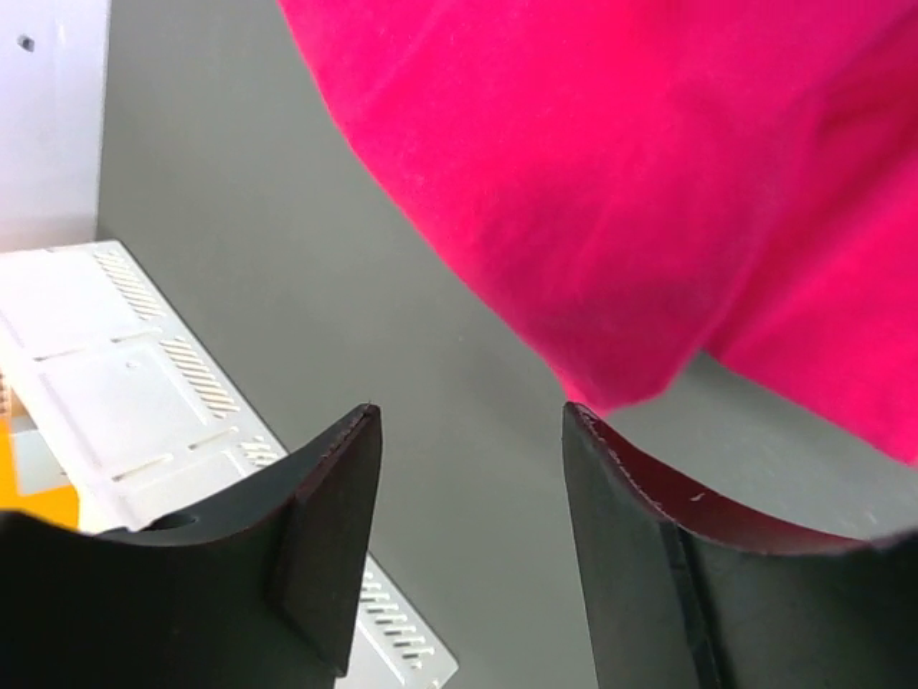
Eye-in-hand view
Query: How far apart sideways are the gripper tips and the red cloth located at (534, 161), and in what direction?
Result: 1.6 centimeters right or so.
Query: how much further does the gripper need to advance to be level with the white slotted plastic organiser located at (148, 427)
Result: The white slotted plastic organiser located at (148, 427): 6.4 centimeters.
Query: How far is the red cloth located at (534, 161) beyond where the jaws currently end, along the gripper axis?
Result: 4.6 centimeters more.
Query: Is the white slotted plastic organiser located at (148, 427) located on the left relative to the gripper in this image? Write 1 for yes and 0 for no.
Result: 1
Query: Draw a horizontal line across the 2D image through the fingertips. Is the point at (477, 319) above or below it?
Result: In the 2D image, the point at (477, 319) is above the fingertips.
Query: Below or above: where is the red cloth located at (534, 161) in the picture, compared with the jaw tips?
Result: The red cloth located at (534, 161) appears above the jaw tips in the picture.
